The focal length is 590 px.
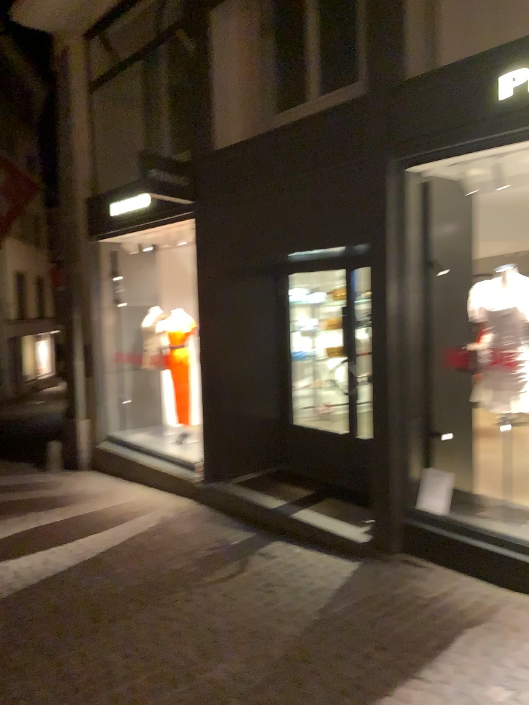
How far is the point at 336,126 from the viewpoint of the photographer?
4559 mm

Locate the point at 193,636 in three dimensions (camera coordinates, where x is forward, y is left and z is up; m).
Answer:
(3.35, 0.40, -1.66)

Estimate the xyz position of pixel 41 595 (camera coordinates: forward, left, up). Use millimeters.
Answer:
(4035, 1523, -1716)

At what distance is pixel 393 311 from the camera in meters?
4.15

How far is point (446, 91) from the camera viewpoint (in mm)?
3779

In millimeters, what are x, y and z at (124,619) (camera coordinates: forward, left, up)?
(3611, 856, -1688)

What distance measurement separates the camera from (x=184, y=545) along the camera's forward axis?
4.72m

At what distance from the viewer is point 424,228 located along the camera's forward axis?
13.9 ft

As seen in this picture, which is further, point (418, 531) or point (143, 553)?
point (143, 553)

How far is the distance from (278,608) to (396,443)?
1.40 metres

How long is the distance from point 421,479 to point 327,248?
1.95 meters

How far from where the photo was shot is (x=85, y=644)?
336 centimetres

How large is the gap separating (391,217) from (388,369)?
42.4 inches

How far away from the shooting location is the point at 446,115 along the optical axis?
3803mm

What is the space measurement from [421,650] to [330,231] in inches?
119

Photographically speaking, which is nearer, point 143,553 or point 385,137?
point 385,137

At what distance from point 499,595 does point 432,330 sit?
72.5 inches

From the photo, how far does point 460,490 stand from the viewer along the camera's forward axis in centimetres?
426

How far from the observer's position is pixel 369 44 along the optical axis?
13.7 ft

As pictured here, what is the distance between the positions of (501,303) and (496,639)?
204 centimetres
